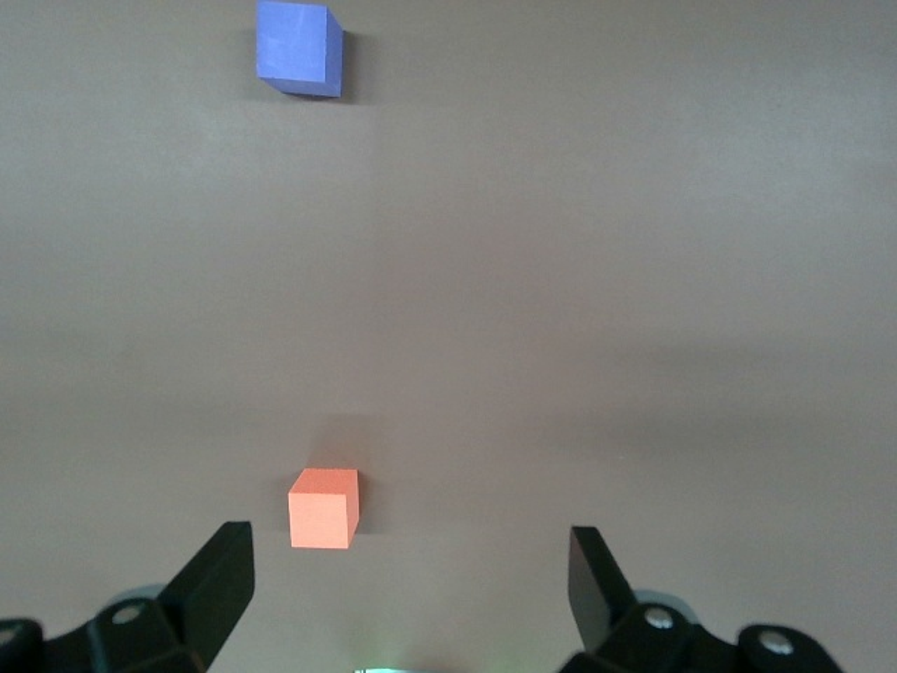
To put the blue block located at [297, 35] at the image centre by sliding the object itself, should it move left or right? -> Right
In a top-to-bottom list of what's in the photo, would the blue block located at [297, 35] be placed after the orange block located at [323, 497]? -> No
Should someone who says the orange block located at [323, 497] appears right of the gripper in the wrist camera view be corrected? -> Yes
Which half of the picture would contain the blue block located at [297, 35], right or left, after a flip that keeps the top and bottom edges where they are? -> Right
